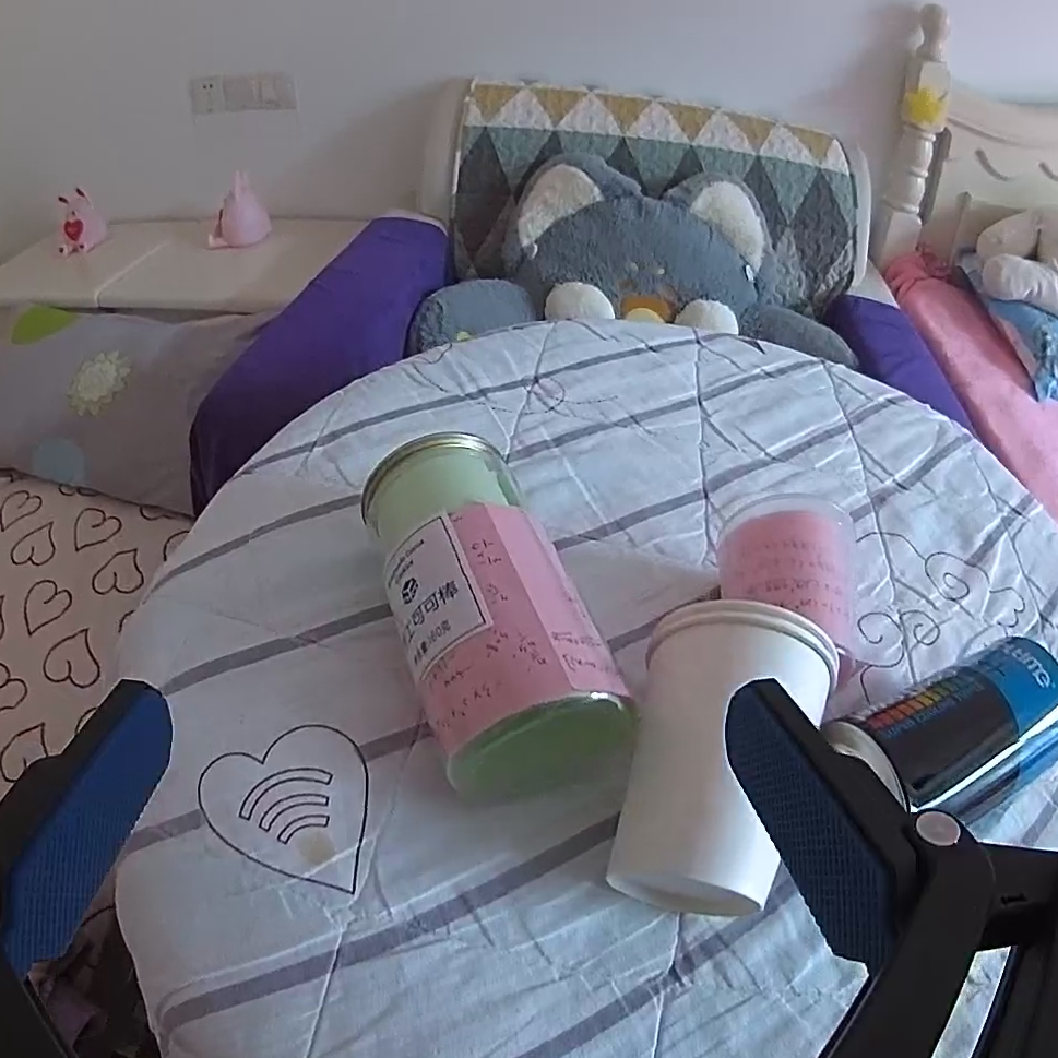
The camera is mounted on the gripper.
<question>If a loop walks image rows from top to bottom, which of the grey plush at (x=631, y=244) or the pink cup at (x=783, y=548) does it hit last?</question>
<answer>the pink cup</answer>
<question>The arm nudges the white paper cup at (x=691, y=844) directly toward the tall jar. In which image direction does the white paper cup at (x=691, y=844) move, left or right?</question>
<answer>left</answer>
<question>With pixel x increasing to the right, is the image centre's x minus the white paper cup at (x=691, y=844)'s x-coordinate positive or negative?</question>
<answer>negative</answer>
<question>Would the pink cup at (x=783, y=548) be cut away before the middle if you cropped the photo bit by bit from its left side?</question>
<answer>no</answer>
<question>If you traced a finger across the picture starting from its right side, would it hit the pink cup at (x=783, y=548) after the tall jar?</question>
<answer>no</answer>
